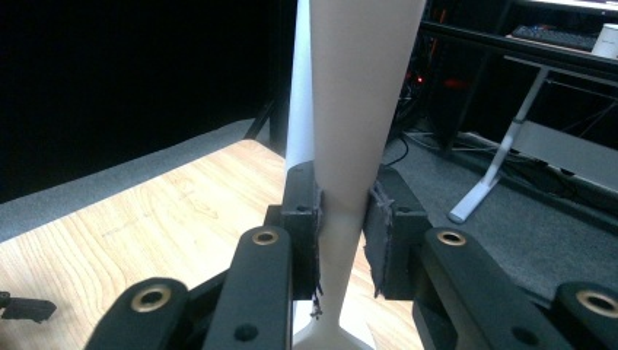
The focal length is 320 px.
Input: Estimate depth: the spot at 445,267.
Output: Roughly 0.061m.
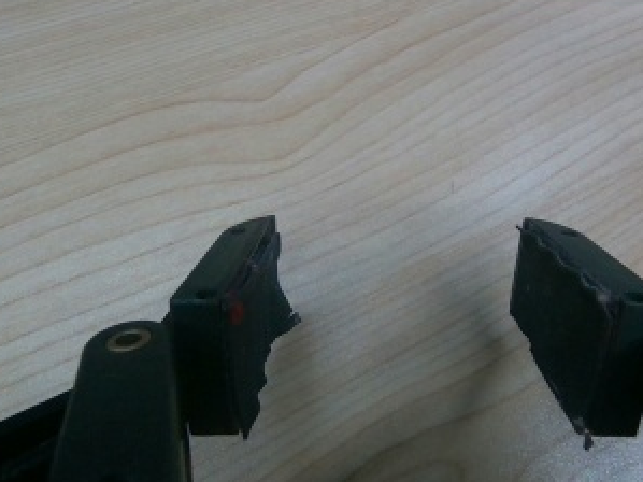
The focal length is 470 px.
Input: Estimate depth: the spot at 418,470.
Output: Roughly 0.100m.
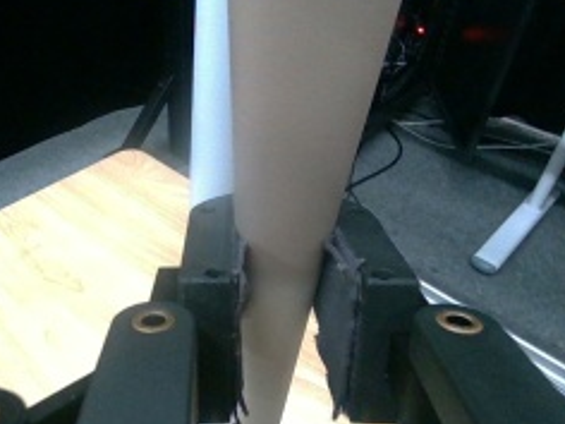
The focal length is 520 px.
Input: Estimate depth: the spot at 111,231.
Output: Roughly 0.533m.
